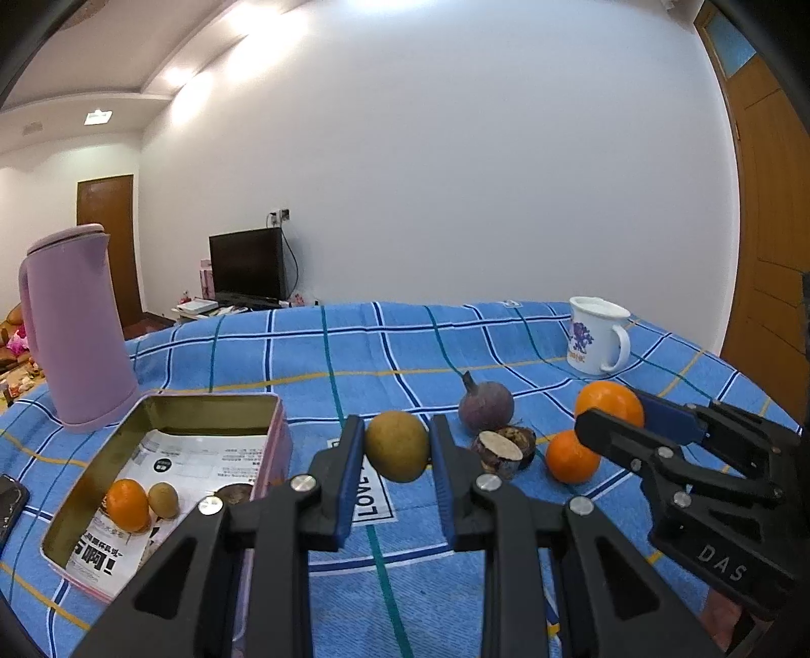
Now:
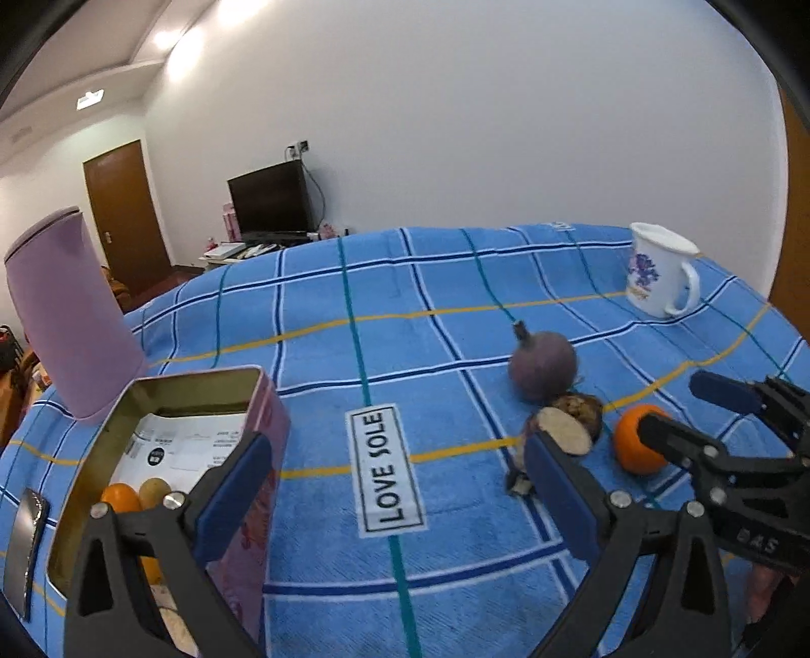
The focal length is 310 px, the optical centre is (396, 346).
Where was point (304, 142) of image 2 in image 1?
[286, 211]
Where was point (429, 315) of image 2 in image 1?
[395, 374]
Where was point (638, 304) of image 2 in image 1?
[576, 366]
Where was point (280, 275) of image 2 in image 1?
[270, 330]
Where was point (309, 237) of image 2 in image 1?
[280, 304]
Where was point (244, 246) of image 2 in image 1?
[217, 305]
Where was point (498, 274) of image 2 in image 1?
[454, 343]
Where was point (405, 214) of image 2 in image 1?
[372, 290]
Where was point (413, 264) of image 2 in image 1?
[383, 333]
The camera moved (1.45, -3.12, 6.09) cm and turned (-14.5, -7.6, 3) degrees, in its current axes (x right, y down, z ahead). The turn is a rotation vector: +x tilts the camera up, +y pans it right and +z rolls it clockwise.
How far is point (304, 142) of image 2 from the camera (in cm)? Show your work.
Match in image 1: (286, 211)
Lens distortion: too large to triangulate
Estimated depth ~ 145.2 cm
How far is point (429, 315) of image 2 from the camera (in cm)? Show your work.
Match in image 1: (395, 374)
Lens distortion: small
Corrected for the turn = (395, 374) rotated by (14.5, 7.6, -3) degrees = (436, 294)
Shift in y = 294 - 315 = -21 px
Pixels from centre = 294 - 346 = -52 px
Depth = (focal length * move down - pixels from centre * move ahead) / shift = (310 * (-3.12) - (-52) * 6.09) / (-21) = (-967.2 - (-316.68)) / (-21) = -650.52 / (-21) = 31.0 cm
